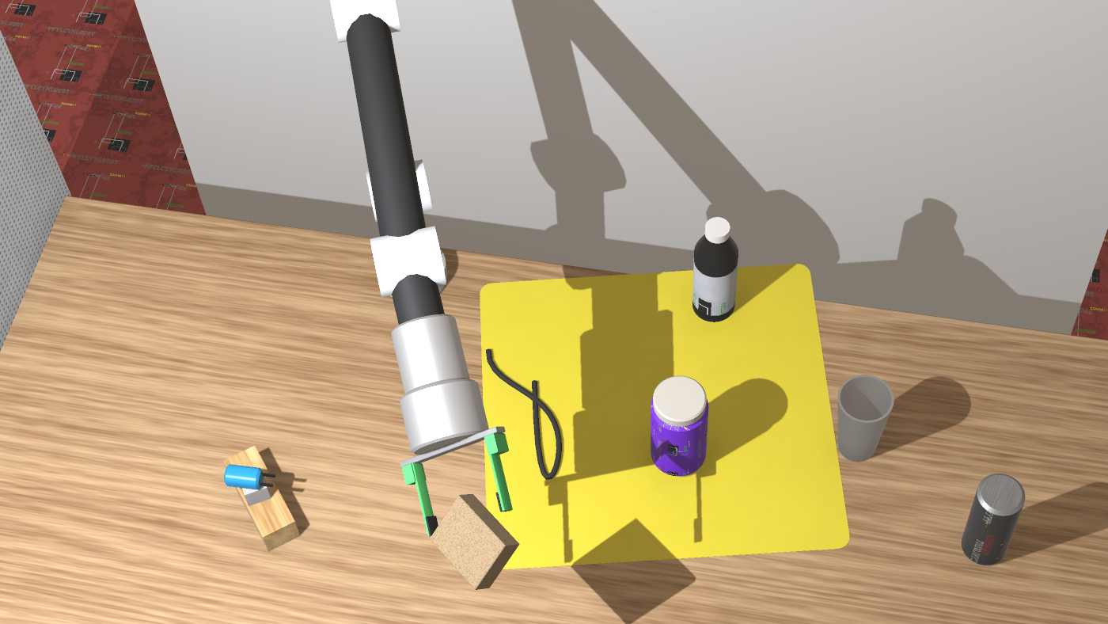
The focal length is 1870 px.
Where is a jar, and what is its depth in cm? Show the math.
Location: (679, 426)
Edge pixels: (650, 426), (707, 426)
Span in the image = 707 - 650 = 57 px
Real span ≈ 6.5 cm
Distance = focal length * real span / span in the image = 1870 * 6.5 / 57 = 213.2 cm
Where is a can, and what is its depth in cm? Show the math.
Location: (992, 519)
Edge pixels: (970, 512), (1014, 526)
Span in the image = sqrt((1014 - 970)^2 + (526 - 512)^2) = 46 px
Real span ≈ 5.1 cm
Distance = focal length * real span / span in the image = 1870 * 5.1 / 46 = 207.3 cm
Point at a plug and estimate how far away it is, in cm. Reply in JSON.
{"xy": [245, 477], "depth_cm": 217.9}
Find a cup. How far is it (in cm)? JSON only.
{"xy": [862, 415], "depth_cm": 225.1}
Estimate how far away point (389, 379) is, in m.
2.348
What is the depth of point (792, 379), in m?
2.323
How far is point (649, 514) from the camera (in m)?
2.229
